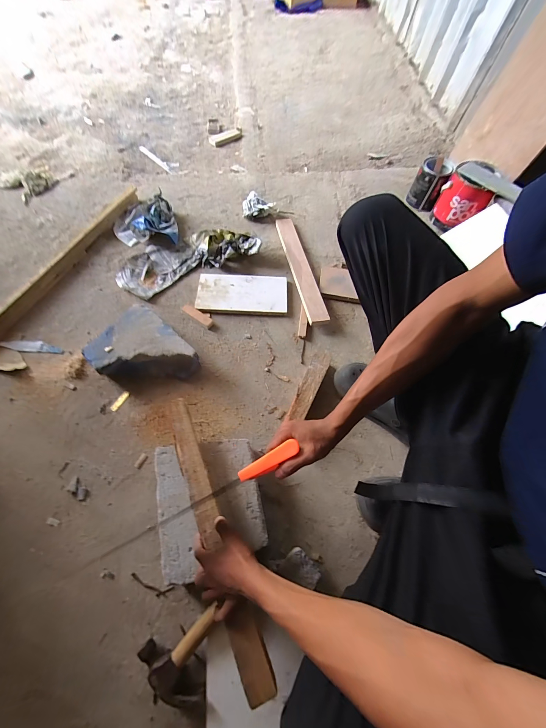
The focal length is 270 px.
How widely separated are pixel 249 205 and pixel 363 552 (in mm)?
1089

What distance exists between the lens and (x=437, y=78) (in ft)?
5.715

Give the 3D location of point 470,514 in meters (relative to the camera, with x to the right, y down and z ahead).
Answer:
(0.234, 0.182, 0.332)

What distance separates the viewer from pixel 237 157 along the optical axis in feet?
4.126

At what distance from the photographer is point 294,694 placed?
0.973ft

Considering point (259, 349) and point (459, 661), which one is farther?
point (259, 349)

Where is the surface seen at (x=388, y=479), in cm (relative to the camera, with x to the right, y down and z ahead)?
(23.7, 24.3, 57.2)

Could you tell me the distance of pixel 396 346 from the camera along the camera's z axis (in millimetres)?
386

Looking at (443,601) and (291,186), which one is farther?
(291,186)

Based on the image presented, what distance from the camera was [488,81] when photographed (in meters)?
1.269

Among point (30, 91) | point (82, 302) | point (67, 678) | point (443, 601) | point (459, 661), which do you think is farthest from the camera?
point (30, 91)

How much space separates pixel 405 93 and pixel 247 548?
247.8cm

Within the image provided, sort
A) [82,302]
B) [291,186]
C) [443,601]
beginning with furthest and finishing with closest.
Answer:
[291,186]
[82,302]
[443,601]

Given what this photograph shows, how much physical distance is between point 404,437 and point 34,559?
82.3 centimetres

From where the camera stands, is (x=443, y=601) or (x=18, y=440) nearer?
(x=443, y=601)

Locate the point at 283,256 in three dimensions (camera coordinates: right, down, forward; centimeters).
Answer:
(3.2, -36.0, 94.6)

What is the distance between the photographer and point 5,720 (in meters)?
0.403

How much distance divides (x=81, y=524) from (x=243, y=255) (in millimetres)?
841

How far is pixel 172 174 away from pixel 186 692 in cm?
153.4

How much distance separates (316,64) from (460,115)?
1032 millimetres

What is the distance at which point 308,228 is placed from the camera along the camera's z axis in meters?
1.009

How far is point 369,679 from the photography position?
216 mm

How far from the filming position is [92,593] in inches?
19.30
